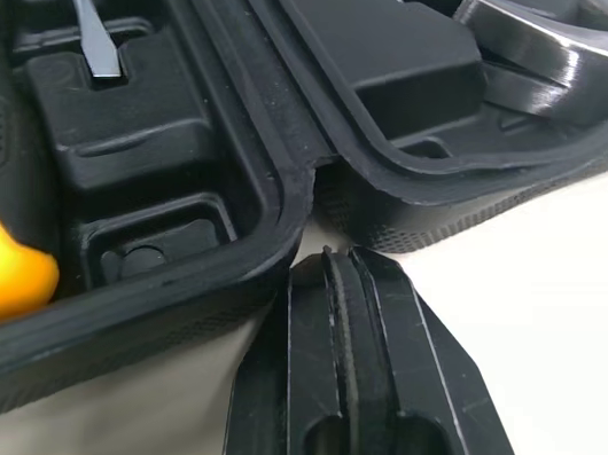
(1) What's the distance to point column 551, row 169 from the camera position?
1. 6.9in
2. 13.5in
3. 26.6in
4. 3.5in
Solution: 4
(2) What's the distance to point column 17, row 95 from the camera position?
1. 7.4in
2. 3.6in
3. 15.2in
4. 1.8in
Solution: 2
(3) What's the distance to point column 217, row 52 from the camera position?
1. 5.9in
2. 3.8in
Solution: 2
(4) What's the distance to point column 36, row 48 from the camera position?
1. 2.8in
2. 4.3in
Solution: 2
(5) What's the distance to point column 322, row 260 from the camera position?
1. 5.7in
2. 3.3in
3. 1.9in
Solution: 2
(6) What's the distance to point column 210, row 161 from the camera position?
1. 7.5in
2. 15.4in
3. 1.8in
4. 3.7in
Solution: 4
